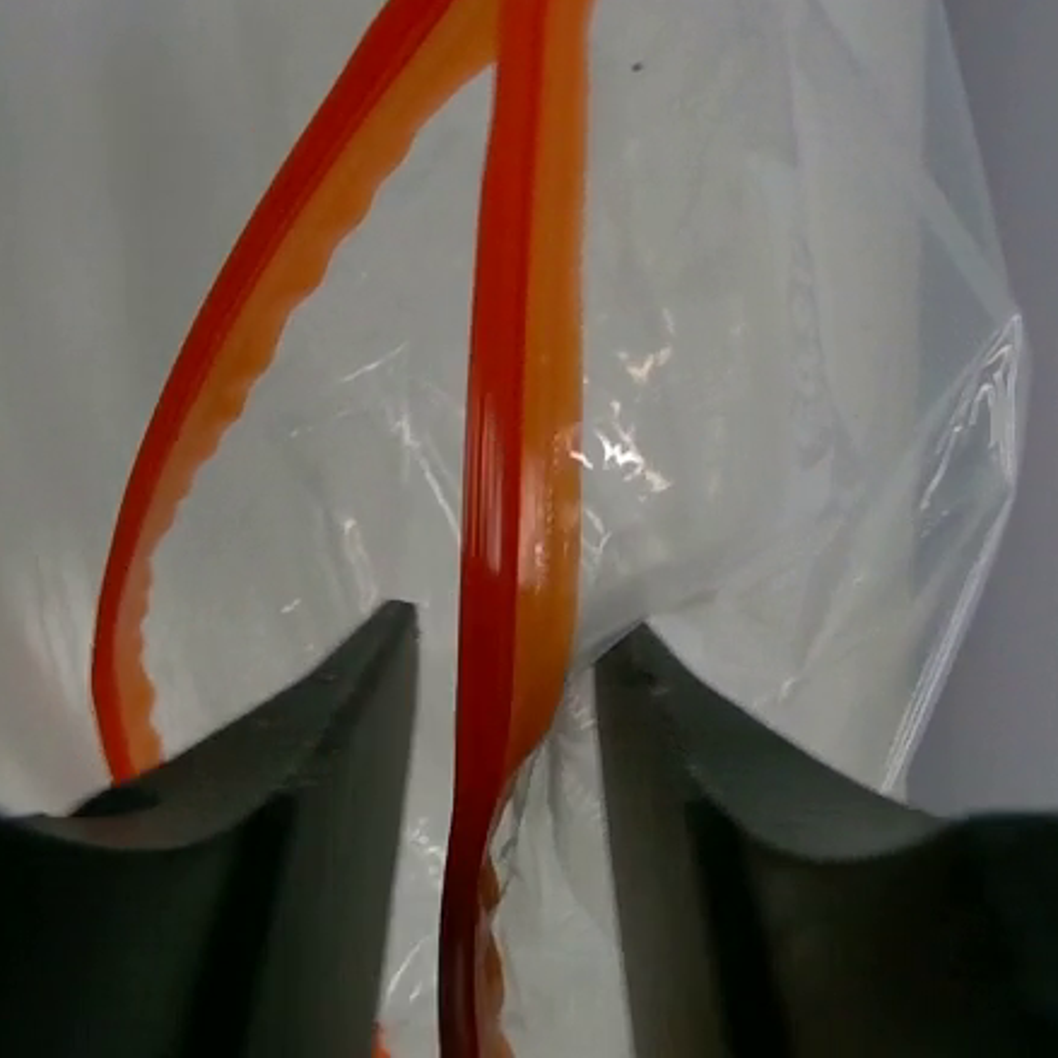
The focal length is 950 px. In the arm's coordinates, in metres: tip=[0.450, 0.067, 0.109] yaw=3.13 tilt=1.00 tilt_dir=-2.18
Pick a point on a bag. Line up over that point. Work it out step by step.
Bag: pixel (34, 116)
Where the gripper would land: (255, 546)
Gap right in the picture ≈ -0.044 m
Gap up in the picture ≈ 0.084 m
Picture right, in the arm's axes = (cos(yaw), sin(yaw)) = (cos(3.13), sin(3.13)) = (-1.000, 0.012)
Picture up, in the arm's axes = (-sin(yaw), cos(yaw)) = (-0.012, -1.000)
Move = gap right × picture right + gap up × picture up = -0.044 × (-1.000, 0.012) + 0.084 × (-0.012, -1.000) = (0.043, -0.085) m
New position = tip + move = (0.450, 0.067) + (0.043, -0.085) = (0.493, -0.018) m
Length of the move = √(0.043² + (-0.085)²) = 0.095 m
Lined up to begin with (within 0.02 m)? 0.095 ≥ 0.02, so no
